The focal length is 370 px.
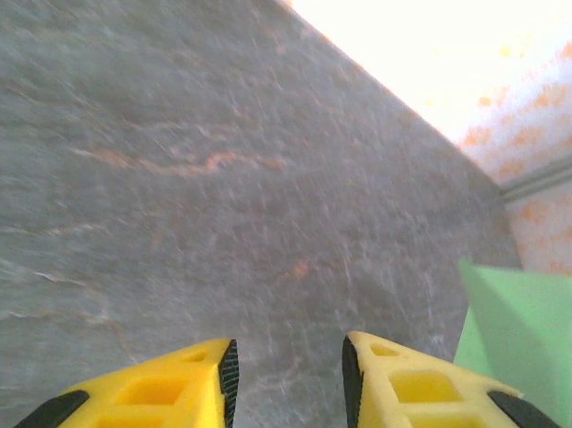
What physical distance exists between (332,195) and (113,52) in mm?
230

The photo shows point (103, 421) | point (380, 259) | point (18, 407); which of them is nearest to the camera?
point (103, 421)

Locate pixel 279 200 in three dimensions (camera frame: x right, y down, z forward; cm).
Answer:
(-0.6, -1.1, 32.4)

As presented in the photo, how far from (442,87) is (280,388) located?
0.528 metres

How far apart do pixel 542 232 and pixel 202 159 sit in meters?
0.743

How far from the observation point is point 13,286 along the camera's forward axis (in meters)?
0.178

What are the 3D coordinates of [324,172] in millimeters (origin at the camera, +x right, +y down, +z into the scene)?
(40, -43, 383)

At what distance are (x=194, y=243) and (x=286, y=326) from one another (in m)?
0.094

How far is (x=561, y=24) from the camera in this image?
49.4 cm

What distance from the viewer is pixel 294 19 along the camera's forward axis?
46.8 centimetres

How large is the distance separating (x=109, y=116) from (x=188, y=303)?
5.41 inches

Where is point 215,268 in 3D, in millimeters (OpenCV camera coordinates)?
(-50, 38, 257)

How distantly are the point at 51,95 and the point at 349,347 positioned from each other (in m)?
0.240

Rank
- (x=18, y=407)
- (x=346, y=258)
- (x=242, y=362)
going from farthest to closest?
(x=346, y=258) → (x=242, y=362) → (x=18, y=407)

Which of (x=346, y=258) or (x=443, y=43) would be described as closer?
(x=346, y=258)

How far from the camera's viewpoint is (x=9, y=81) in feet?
0.702

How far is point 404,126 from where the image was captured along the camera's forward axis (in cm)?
56.6

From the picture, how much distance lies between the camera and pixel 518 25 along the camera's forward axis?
0.494 meters

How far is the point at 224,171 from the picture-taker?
296 millimetres

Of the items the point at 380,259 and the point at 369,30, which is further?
the point at 369,30

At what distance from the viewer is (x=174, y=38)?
31.6cm

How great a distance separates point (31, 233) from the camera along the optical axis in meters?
0.192

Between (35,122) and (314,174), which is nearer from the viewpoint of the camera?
(35,122)
